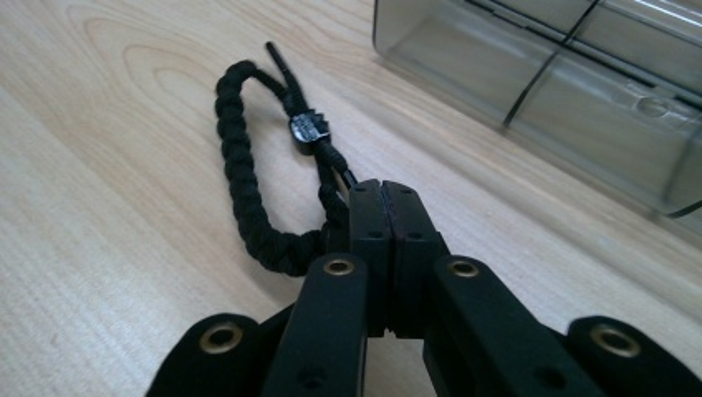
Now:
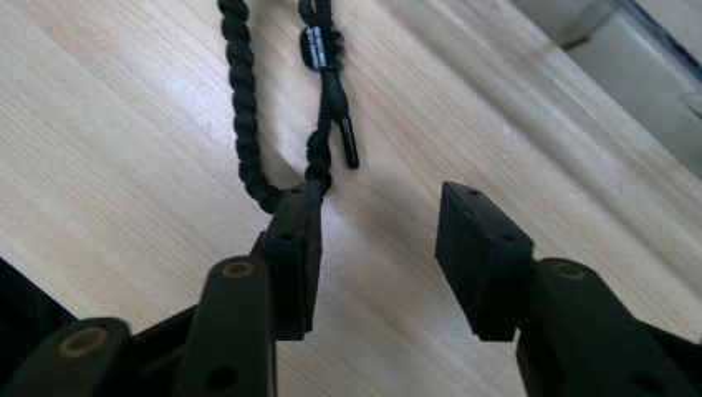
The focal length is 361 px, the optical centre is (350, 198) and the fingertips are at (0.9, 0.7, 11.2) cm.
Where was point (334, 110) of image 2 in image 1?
[334, 165]
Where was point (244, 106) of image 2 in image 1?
[246, 181]
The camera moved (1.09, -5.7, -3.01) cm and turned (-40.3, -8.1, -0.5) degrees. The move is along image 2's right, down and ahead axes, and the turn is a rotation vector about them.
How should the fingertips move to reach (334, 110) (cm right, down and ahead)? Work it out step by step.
Match in image 1: (334, 165)
Lens distortion: small
Without the rotation = (334, 165) rotated by (40.3, 8.1, 0.5) degrees = (394, -171)
Parallax in y = -171 - 110 = -281 px
Pixels from centre = -171 - 198 = -369 px
Depth = (focal length * move down - pixels from centre * move ahead) / parallax = (361 * (-5.7) - (-369) * (-3.01)) / (-281) = (-2057.7 - 1110.69) / (-281) = -3168.39 / (-281) = 11.3 cm
Right of the camera = (x - centre x) * depth / focal length = (334 - 350) * 11.3 / 361 = -0.5 cm
Down from the camera = (y - centre y) * depth / focal length = (110 - 198) * 11.3 / 361 = -2.8 cm
Offset = (right, down, depth) - fingertips = (-0.5, -2.8, 11.3) - (0.9, 0.7, 11.2) = (-1.4, -3.5, 0.1) cm
Is that point where the fingertips would close? no
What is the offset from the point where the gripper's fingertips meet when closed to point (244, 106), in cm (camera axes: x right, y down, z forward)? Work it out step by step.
Match in image 1: (246, 181)
Lens distortion: small
Without the rotation = (246, 181) rotated by (40.3, 8.1, 0.5) degrees = (276, -133)
Parallax in y = -133 - 106 = -239 px
Pixels from centre = -133 - 198 = -331 px
Depth = (focal length * move down - pixels from centre * move ahead) / parallax = (361 * (-5.7) - (-331) * (-3.01)) / (-239) = (-2057.7 - 996.31) / (-239) = -3054.01 / (-239) = 12.8 cm
Right of the camera = (x - centre x) * depth / focal length = (244 - 350) * 12.8 / 361 = -3.8 cm
Down from the camera = (y - centre y) * depth / focal length = (106 - 198) * 12.8 / 361 = -3.3 cm
Offset = (right, down, depth) - fingertips = (-3.8, -3.3, 12.8) - (0.9, 0.7, 11.2) = (-4.7, -4.0, 1.6) cm
Is that point where the fingertips would close? no
